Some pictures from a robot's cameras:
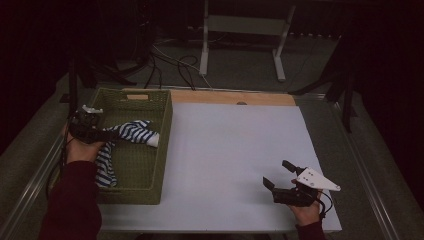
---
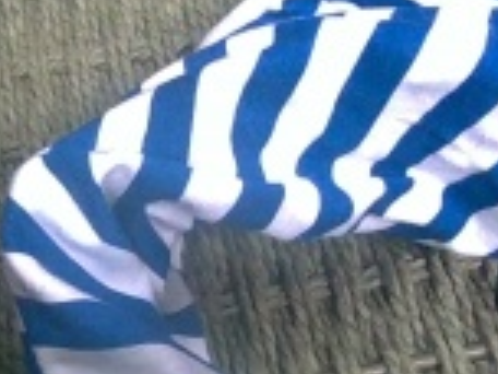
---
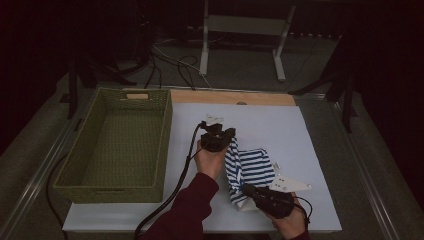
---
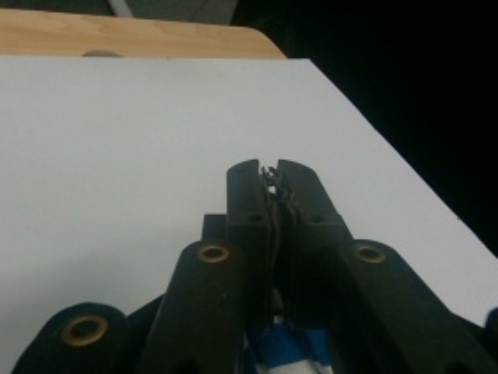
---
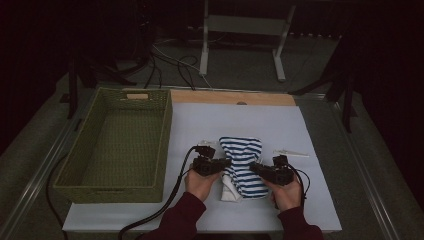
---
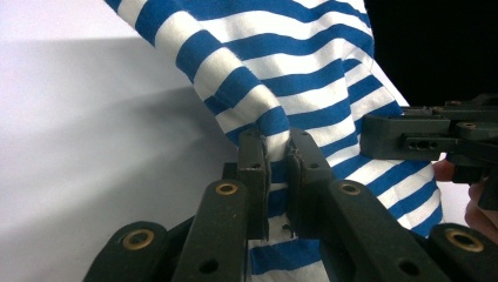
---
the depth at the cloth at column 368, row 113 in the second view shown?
14.8 centimetres.

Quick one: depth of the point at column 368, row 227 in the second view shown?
17.2 centimetres.

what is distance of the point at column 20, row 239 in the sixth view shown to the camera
10.0 centimetres.

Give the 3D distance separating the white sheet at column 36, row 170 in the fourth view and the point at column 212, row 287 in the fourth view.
20.1 centimetres.

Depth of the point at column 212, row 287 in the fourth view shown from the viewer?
6.4 centimetres.

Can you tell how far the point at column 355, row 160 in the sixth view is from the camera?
13.8 centimetres.

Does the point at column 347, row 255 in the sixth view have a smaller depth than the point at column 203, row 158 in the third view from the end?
Yes.

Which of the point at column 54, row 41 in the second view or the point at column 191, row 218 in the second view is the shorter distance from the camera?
The point at column 191, row 218 in the second view.

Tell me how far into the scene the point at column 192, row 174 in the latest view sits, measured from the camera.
15.1 centimetres.

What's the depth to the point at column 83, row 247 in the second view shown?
13.0 centimetres.

